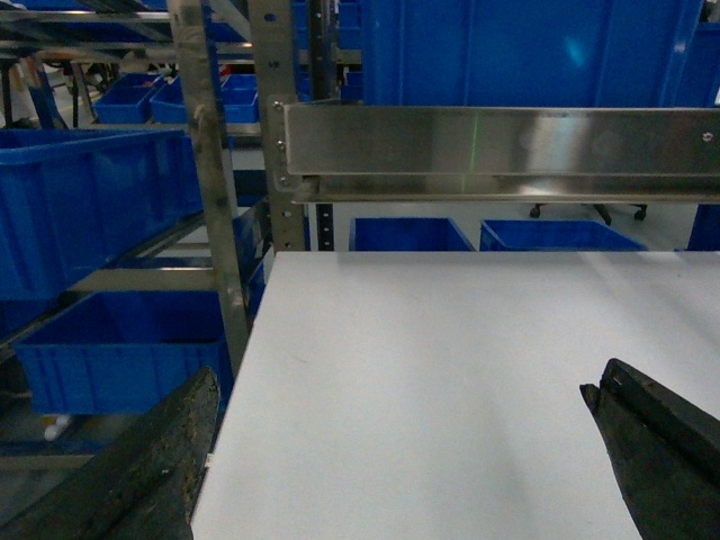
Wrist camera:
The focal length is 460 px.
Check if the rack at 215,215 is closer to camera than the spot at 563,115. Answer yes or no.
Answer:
no
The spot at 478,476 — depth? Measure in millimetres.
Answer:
317 millimetres
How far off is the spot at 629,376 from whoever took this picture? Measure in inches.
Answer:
3.6 inches
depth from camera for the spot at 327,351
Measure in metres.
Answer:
0.434 metres
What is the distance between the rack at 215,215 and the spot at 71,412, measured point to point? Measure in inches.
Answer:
27.9 inches
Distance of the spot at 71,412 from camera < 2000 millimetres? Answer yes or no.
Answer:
yes
